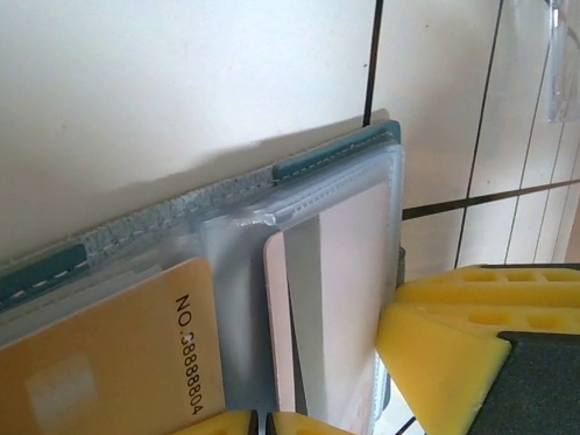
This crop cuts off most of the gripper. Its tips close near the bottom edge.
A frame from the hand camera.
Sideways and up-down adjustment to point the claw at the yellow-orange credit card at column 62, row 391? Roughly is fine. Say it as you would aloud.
left twenty-eight millimetres, then up twenty-eight millimetres
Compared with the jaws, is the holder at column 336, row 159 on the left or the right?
right
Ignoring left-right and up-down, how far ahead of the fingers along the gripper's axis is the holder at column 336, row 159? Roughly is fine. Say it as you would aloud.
forty-five millimetres
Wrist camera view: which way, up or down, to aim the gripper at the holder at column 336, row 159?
up
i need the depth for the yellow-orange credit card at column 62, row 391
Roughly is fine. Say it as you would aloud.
sixty-three millimetres
